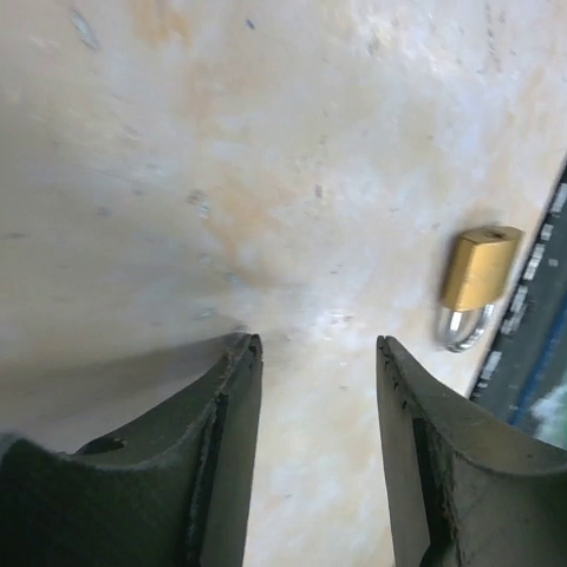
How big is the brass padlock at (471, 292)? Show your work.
True span ≈ 6.2 cm
Endpoints: (453, 351), (493, 225)
Apparent span = √((493 − 453)² + (351 − 225)²) = 132 px
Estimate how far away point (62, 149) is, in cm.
9.9
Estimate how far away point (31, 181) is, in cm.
9.8
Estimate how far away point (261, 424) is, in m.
0.170
